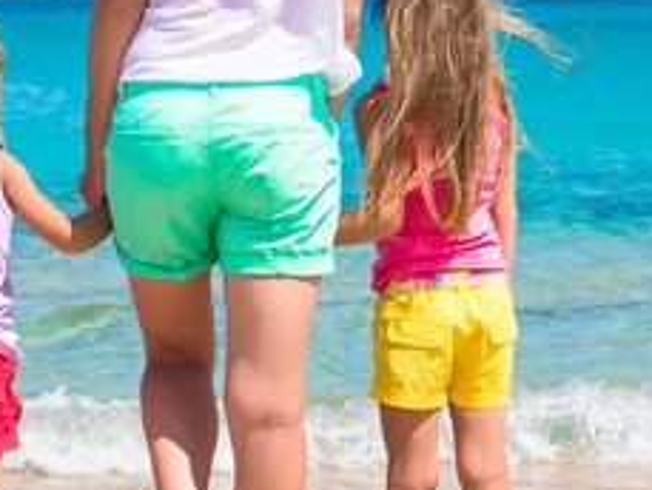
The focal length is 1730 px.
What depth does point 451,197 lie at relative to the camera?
347 centimetres

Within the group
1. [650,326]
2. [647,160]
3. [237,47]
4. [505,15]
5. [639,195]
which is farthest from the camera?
[647,160]

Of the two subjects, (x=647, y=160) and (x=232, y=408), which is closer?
(x=232, y=408)

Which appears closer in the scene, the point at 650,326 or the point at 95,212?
the point at 95,212

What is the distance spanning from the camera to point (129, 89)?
299cm

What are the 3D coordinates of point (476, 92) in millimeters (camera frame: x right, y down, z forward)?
(301, -304, 3453)

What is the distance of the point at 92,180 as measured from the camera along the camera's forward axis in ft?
10.3

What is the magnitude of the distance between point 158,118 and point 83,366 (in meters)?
4.70

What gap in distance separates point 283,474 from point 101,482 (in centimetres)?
288

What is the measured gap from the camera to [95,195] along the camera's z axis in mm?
3169

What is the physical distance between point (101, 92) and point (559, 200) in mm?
9813

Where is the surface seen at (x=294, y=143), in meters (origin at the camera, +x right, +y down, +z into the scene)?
(-0.05, -0.17, 2.97)

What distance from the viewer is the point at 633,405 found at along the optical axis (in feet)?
21.7

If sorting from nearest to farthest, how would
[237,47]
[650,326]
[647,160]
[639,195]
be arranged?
[237,47], [650,326], [639,195], [647,160]

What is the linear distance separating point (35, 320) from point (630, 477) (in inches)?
138

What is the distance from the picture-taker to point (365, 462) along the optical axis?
6.06 meters

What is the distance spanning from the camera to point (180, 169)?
2.96m

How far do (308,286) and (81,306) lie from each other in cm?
565

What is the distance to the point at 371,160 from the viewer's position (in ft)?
11.3

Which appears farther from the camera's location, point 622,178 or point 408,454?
point 622,178

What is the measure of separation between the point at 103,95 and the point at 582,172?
11.7 metres

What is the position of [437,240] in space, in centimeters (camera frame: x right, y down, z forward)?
(22, -1, 352)

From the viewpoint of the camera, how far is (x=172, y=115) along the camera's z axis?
2.95 metres
